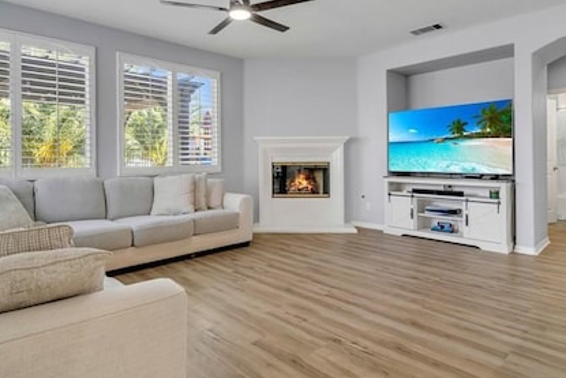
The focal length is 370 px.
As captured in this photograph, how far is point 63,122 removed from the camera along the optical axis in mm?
3825

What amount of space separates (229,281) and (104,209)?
1681mm

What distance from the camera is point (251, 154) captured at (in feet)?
18.7

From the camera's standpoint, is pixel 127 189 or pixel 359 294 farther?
pixel 127 189

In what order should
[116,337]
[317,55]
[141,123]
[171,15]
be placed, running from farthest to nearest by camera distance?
[317,55], [141,123], [171,15], [116,337]

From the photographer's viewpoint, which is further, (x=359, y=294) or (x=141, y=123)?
(x=141, y=123)

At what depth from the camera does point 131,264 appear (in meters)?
3.54

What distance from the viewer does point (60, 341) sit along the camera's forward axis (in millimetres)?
1013

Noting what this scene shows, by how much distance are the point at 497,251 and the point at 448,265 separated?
3.16ft

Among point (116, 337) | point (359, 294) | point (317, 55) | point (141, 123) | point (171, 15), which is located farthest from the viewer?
point (317, 55)

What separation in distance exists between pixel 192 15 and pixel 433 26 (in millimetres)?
2793

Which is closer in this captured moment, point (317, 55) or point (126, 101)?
point (126, 101)

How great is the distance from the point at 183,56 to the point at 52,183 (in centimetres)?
236

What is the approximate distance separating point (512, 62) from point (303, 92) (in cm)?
277

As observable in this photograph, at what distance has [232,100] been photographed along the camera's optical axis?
5.49 m

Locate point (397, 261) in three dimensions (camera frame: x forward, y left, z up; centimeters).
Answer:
(402, -116, -72)

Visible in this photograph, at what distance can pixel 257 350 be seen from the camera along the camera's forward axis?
2.17 metres

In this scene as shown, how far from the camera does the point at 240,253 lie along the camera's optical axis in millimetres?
4312

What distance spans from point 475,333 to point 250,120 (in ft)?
13.6

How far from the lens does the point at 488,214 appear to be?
14.9 feet

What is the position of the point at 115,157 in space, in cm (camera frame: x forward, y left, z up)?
(428, 201, 38)

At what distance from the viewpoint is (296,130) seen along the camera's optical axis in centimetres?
579

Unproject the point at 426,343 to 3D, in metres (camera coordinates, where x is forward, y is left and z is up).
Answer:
(2.29, -0.81, -0.87)
